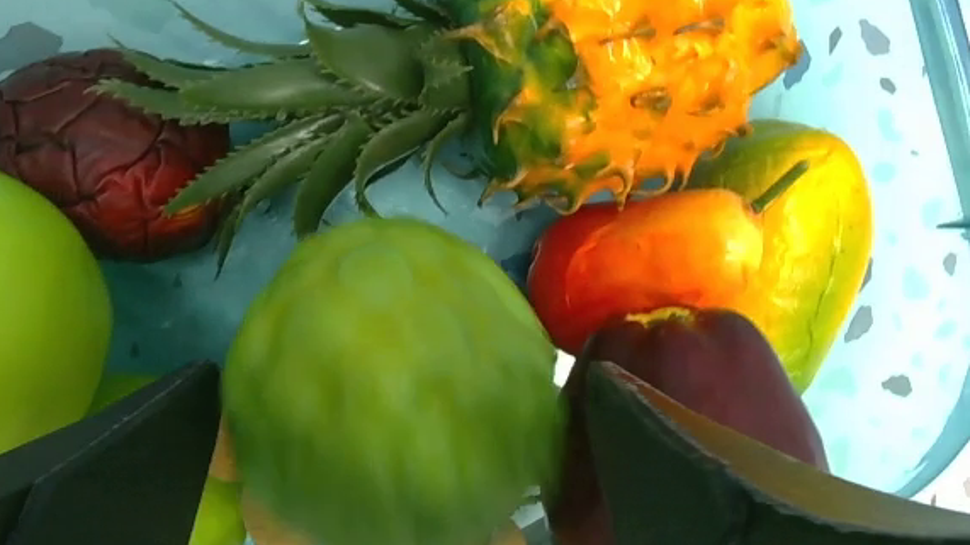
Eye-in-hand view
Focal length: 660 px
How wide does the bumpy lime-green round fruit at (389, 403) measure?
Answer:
roughly 2.6 inches
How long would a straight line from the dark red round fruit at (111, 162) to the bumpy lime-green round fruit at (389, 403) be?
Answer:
Roughly 4.3 inches in a straight line.
